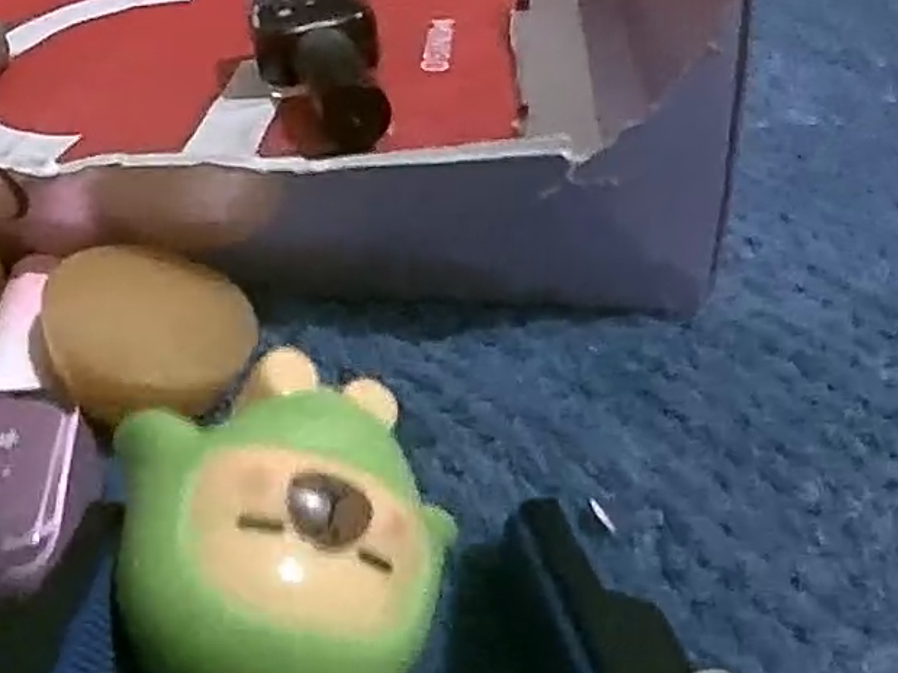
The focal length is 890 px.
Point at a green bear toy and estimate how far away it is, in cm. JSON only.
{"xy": [282, 575], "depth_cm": 9.4}
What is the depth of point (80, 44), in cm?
30.1
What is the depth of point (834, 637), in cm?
10.5
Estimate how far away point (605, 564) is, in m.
0.12
